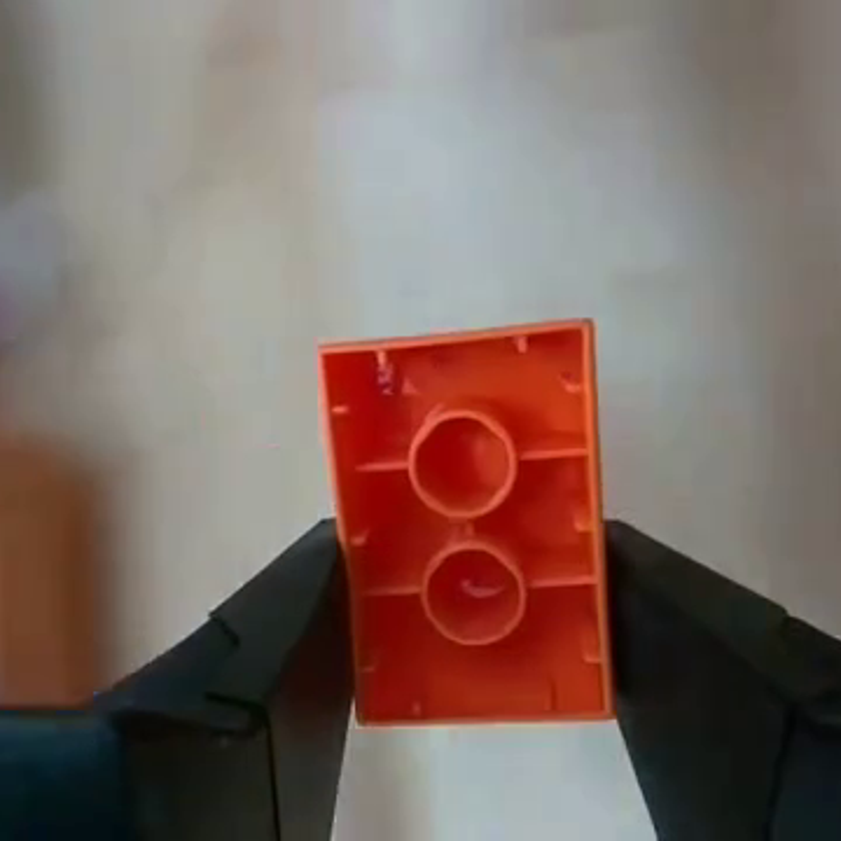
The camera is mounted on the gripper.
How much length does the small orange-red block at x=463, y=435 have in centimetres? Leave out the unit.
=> 4.7
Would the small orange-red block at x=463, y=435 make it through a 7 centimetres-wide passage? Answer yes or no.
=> Yes
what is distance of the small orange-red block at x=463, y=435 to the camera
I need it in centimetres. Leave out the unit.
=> 9.2
